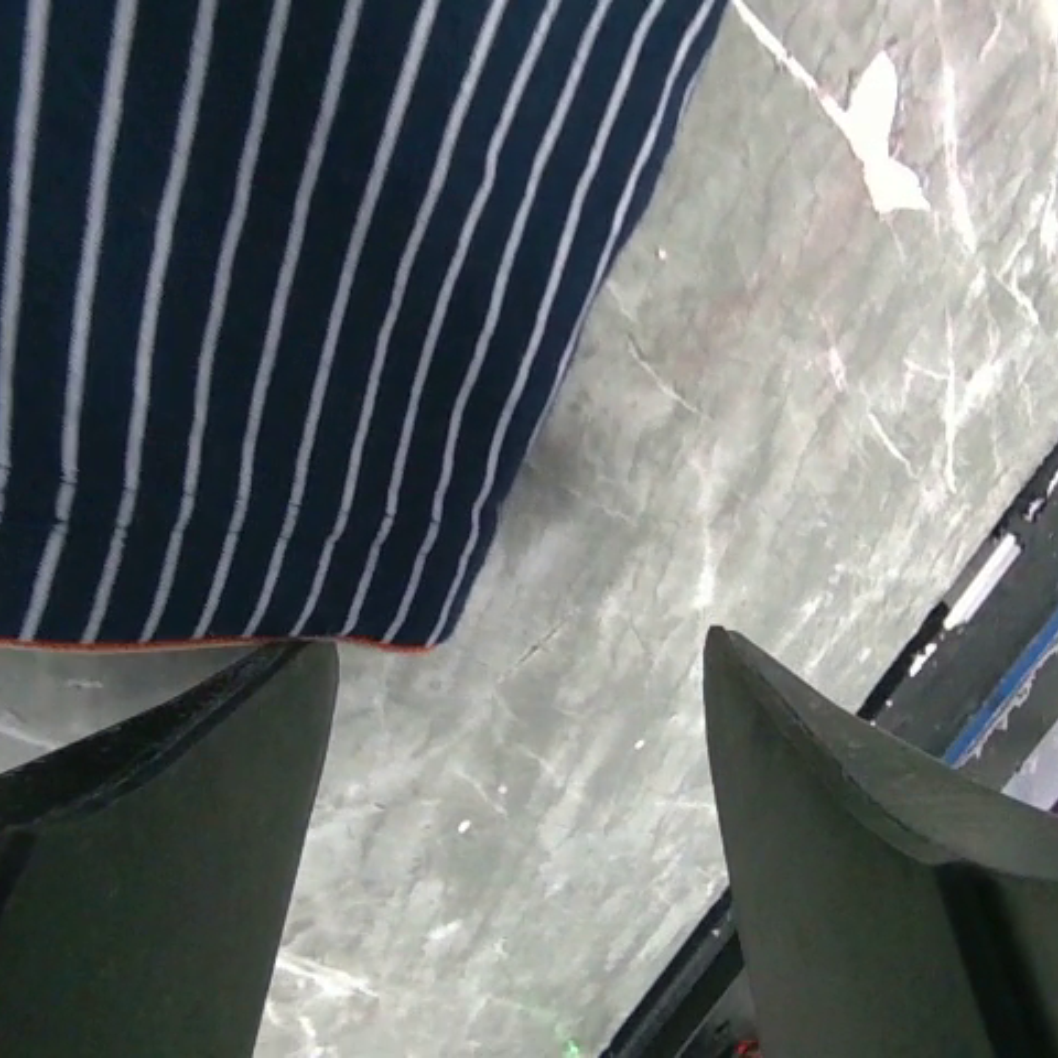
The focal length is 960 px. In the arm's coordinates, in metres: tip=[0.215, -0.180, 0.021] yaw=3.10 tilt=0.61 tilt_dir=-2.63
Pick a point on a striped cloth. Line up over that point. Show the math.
Striped cloth: at (109, 276)
Going straight down, the gripper lands at: (470, 596)
Offset right in the image ≈ -0.043 m
Offset up in the image ≈ 0.062 m
Image right, in the arm's axes = (cos(yaw), sin(yaw)) = (cos(3.10), sin(3.10)) = (-0.999, 0.042)
Image up, in the arm's axes = (-sin(yaw), cos(yaw)) = (-0.042, -0.999)
Move = offset right * image right + offset up * image up = -0.043 * (-0.999, 0.042) + 0.062 * (-0.042, -0.999) = (0.040, -0.064) m
New position = tip + move = (0.215, -0.180) + (0.040, -0.064) = (0.255, -0.244) m
Length of the move = sqrt(0.040^2 + (-0.064)^2) = 0.075 m
Lined up to begin with (within 0.02 m)? 0.075 >= 0.02, so no
